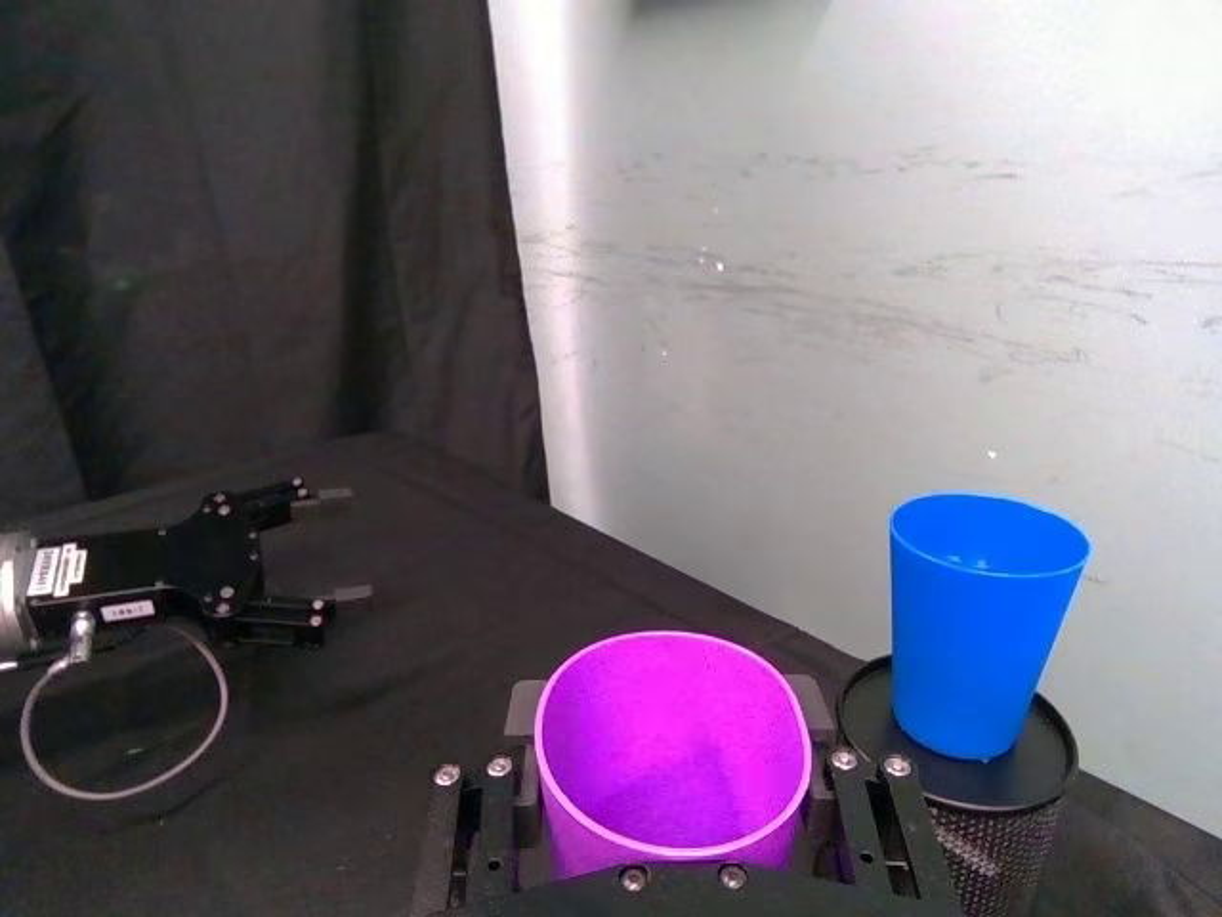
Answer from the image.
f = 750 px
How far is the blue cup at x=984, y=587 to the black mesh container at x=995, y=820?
8 cm

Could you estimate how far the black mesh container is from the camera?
25 cm

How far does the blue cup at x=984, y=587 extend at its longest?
9 cm

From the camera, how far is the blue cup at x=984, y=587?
23 cm

